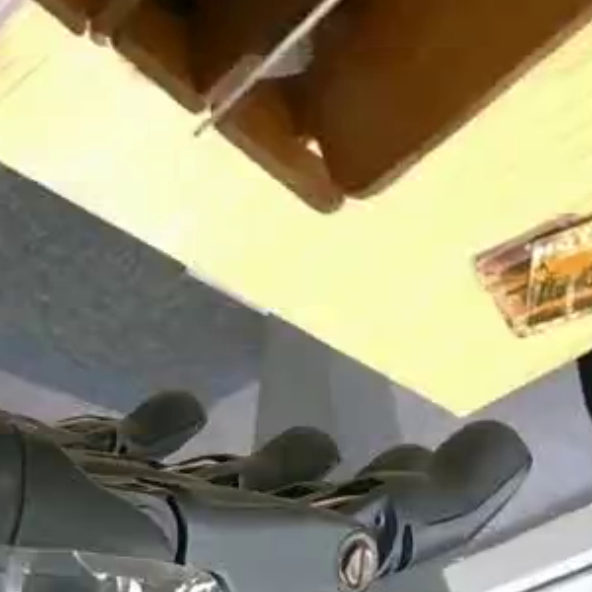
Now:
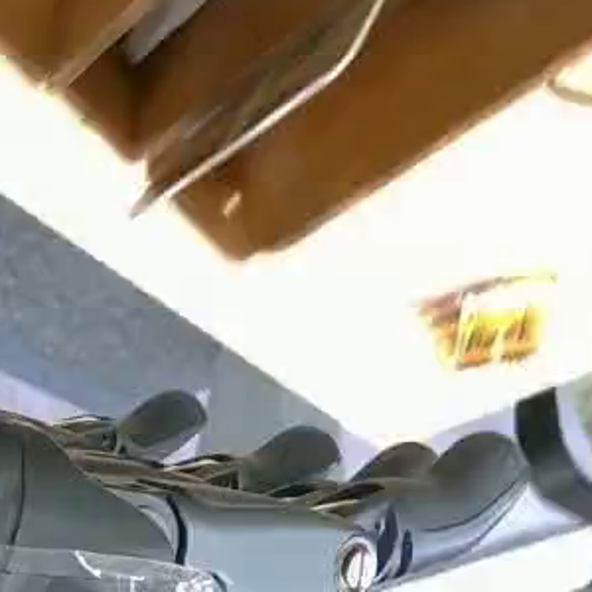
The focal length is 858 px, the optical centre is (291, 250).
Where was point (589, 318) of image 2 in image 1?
out of view
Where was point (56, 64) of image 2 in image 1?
[99, 2]
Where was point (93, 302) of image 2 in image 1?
[129, 307]
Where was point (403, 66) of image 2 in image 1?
out of view
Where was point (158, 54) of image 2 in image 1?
out of view
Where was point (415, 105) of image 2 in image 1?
out of view
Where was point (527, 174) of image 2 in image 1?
out of view
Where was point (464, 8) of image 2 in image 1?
out of view
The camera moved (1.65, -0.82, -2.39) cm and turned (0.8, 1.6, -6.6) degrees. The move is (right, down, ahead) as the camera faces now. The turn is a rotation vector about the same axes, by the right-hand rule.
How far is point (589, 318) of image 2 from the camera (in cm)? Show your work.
In image 1: out of view, so can't triangulate
Depth by eye ~ 51.8 cm
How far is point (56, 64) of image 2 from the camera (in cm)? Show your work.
In image 1: (99, 2)
Lens distortion: small
Without the rotation = (99, 2) rotated by (-0.8, -1.6, 6.6) degrees = (104, -8)
Parallax in y = -8 - 64 = -72 px
Pixels from centre = -8 - 250 = -258 px
Depth = (focal length * move down - pixels from centre * move ahead) / parallax = (858 * (-0.82) - (-258) * (-2.39)) / (-72) = (-703.56 - 616.62) / (-72) = -1320.18 / (-72) = 18.3 cm
